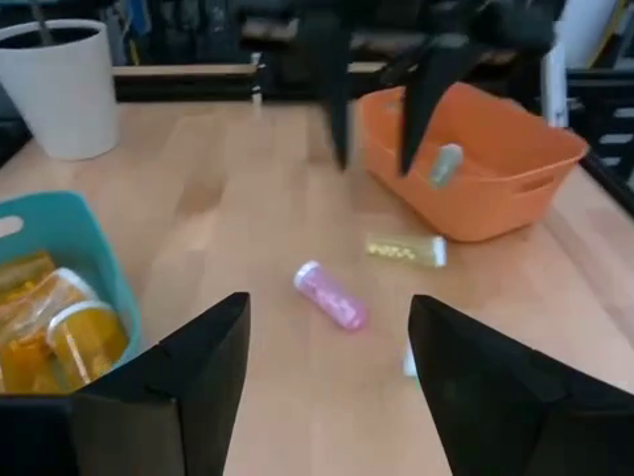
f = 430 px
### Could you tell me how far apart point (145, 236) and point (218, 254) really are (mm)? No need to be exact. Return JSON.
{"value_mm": 84}

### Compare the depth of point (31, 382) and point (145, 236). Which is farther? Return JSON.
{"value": "point (145, 236)"}

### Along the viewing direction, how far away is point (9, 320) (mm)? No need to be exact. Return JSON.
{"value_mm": 283}

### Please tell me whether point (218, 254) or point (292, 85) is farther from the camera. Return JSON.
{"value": "point (292, 85)"}

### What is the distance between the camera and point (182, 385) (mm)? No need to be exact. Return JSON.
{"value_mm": 62}

